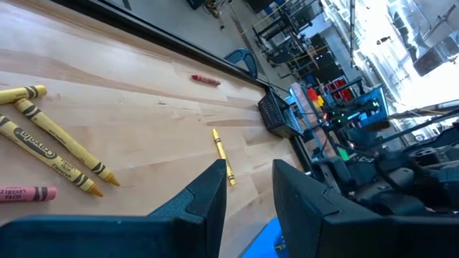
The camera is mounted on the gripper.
Right now, the red crayon at column 196, row 77 is 330 mm from the gripper tips.
To be in line with the pink crayon at column 13, row 193, the fingertips should slide 140 mm left.
Right now, the yellow crayon at column 26, row 107 is 170 mm from the gripper tips.
In this camera frame, the fingers aim at the pink crayon at column 13, row 193 once they move down.
